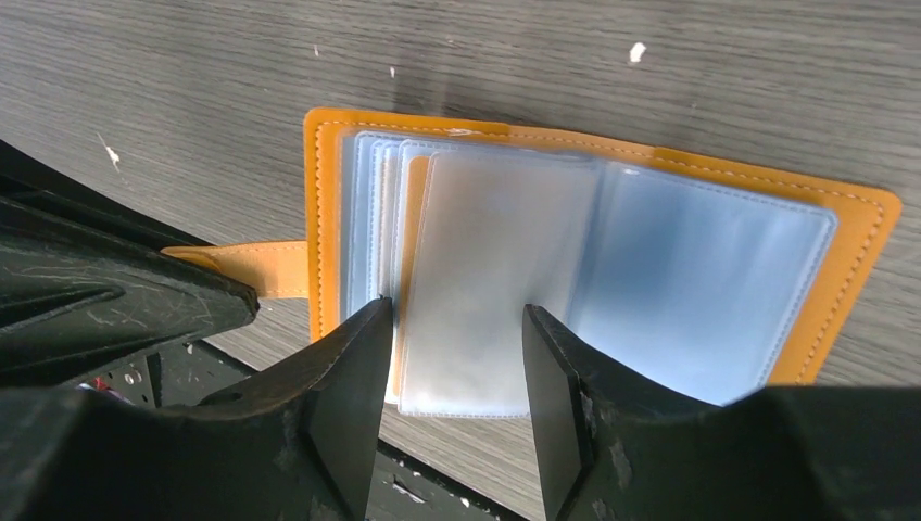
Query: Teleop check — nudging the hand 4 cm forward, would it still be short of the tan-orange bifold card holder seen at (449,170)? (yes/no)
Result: no
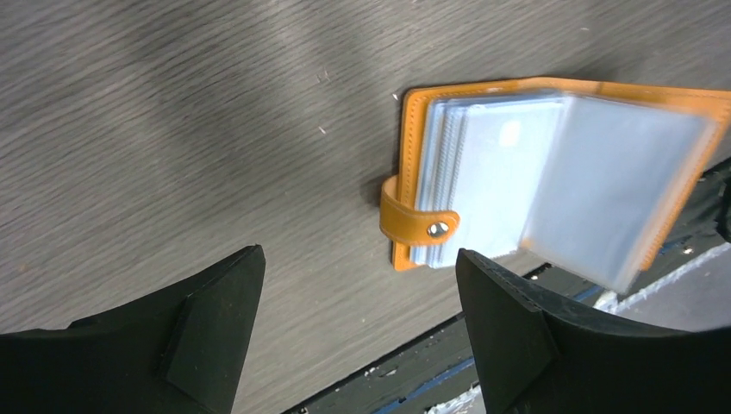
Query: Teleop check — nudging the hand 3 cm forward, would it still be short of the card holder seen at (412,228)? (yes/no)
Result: no
